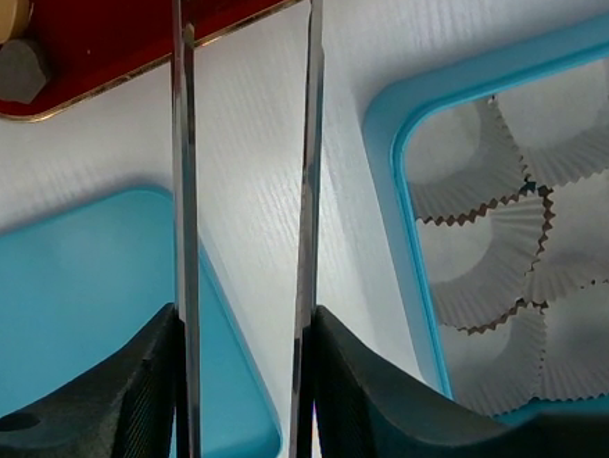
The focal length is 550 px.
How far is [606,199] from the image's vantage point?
284 millimetres

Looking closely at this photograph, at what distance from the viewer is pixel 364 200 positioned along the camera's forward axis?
0.907 ft

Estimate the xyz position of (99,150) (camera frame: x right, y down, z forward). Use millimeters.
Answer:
(-98, -37, 253)

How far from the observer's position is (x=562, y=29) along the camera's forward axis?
0.828 ft

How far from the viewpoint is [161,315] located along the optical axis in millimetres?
135

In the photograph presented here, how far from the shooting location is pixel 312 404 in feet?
0.437

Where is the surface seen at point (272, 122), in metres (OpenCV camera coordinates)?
(-0.015, -0.050, 0.258)

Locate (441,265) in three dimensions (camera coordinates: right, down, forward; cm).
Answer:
(7.0, 1.9, 28.8)

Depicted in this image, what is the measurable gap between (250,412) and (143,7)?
0.223 m

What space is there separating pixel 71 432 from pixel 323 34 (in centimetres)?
21.6

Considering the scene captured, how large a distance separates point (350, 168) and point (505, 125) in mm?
71

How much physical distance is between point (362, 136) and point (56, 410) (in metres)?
0.210

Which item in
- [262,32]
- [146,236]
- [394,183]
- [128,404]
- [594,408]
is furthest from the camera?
[594,408]

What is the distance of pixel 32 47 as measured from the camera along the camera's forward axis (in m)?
0.218

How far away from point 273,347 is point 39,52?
188mm

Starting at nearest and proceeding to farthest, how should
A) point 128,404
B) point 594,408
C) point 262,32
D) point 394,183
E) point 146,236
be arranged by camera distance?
point 128,404 → point 394,183 → point 262,32 → point 146,236 → point 594,408

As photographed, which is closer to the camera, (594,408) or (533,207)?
(533,207)

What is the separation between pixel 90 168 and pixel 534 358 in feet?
0.791

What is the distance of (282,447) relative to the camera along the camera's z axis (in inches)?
12.92

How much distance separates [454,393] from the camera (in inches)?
11.83

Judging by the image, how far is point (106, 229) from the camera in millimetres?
266

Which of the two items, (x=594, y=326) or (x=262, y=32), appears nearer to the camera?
(x=262, y=32)
